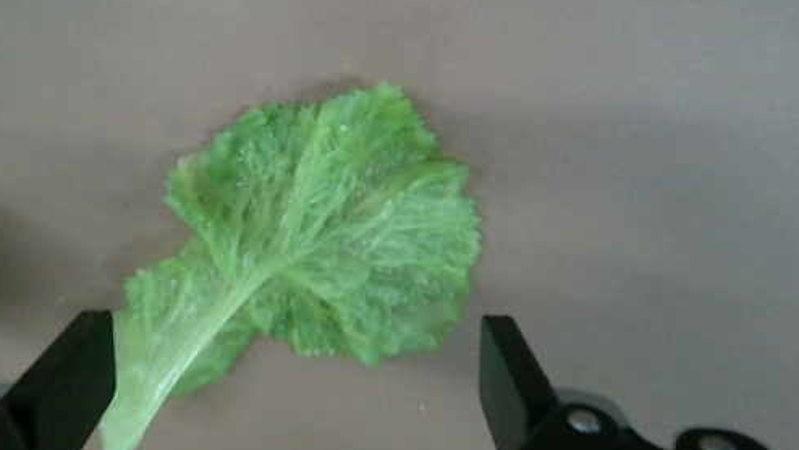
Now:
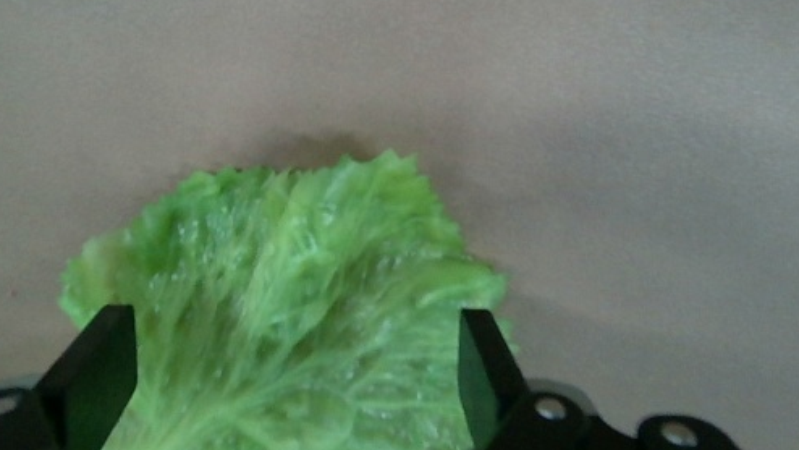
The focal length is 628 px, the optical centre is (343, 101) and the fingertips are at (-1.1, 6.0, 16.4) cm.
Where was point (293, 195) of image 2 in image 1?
[319, 117]
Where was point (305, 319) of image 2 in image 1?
[332, 200]
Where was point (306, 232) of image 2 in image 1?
[330, 138]
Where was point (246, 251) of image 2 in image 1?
[288, 162]
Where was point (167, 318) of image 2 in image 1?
[236, 210]
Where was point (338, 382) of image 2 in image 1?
[357, 246]
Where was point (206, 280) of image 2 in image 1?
[261, 184]
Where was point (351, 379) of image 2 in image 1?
[366, 244]
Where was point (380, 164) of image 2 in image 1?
[377, 92]
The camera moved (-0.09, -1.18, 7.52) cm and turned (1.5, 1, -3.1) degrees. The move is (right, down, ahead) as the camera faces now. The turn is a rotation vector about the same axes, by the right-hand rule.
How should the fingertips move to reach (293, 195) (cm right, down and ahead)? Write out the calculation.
In image 1: (319, 117)
Lens distortion: small
Corrected for the turn = (319, 117) rotated by (-1.5, -1, 3.1) degrees = (307, 132)
Shift in y = 132 - 195 = -63 px
Pixels from centre = 132 - 101 = 31 px
Depth = (focal length * move down - pixels from centre * move ahead) / shift = (628 * (-1.18) - 31 * 7.52) / (-63) = (-741.04 - 233.12) / (-63) = -974.16 / (-63) = 15.5 cm
Right of the camera = (x - centre x) * depth / focal length = (293 - 343) * 15.5 / 628 = -1.2 cm
Down from the camera = (y - centre y) * depth / focal length = (195 - 101) * 15.5 / 628 = 2.3 cm
Offset = (right, down, depth) - fingertips = (-1.2, 2.3, 15.5) - (-1.1, 6.0, 16.4) = (-0.1, -3.7, -0.9) cm
Would the fingertips close on that exact spot? no
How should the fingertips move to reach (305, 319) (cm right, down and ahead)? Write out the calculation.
In image 1: (332, 200)
Lens distortion: small
Corrected for the turn = (332, 200) rotated by (-1.5, -1, 3.1) degrees = (315, 216)
Shift in y = 216 - 319 = -103 px
Pixels from centre = 216 - 101 = 115 px
Depth = (focal length * move down - pixels from centre * move ahead) / shift = (628 * (-1.18) - 115 * 7.52) / (-103) = (-741.04 - 864.8) / (-103) = -1605.84 / (-103) = 15.6 cm
Right of the camera = (x - centre x) * depth / focal length = (305 - 343) * 15.6 / 628 = -0.9 cm
Down from the camera = (y - centre y) * depth / focal length = (319 - 101) * 15.6 / 628 = 5.4 cm
Offset = (right, down, depth) - fingertips = (-0.9, 5.4, 15.6) - (-1.1, 6.0, 16.4) = (0.2, -0.6, -0.8) cm
Would the fingertips close on that exact spot? yes
